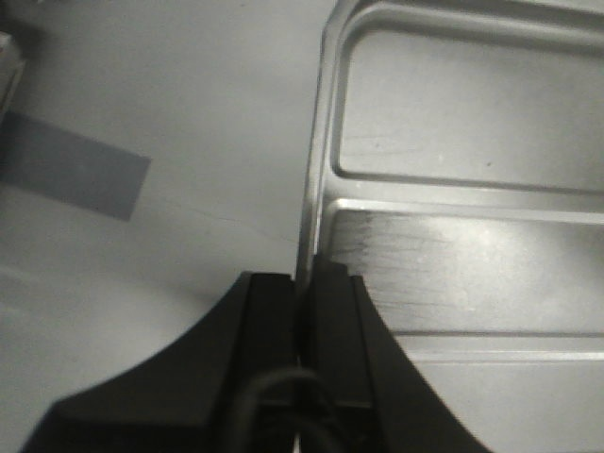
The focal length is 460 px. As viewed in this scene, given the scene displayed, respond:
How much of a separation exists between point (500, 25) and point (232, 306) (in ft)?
0.387

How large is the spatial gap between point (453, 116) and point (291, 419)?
0.366ft

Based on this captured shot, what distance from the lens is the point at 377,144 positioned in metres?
0.143

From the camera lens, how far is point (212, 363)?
0.246ft

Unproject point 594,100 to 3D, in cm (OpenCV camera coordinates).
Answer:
(10.0, -3.5, 15.5)

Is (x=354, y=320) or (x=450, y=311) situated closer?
(x=354, y=320)

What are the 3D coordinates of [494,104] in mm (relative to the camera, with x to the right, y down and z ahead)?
(66, -33, 151)

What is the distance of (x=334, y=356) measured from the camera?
83mm

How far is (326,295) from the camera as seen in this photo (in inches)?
4.14

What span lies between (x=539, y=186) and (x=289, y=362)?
0.365 ft

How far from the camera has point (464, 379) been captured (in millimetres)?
158

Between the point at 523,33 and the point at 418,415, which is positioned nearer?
the point at 418,415

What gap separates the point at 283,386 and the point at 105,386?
2.7 cm

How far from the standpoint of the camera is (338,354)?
8.4 centimetres

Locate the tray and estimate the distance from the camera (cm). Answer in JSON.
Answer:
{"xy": [454, 189], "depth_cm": 15.0}

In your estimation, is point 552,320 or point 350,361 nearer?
point 350,361

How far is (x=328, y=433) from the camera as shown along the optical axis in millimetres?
72

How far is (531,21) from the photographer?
5.66 inches
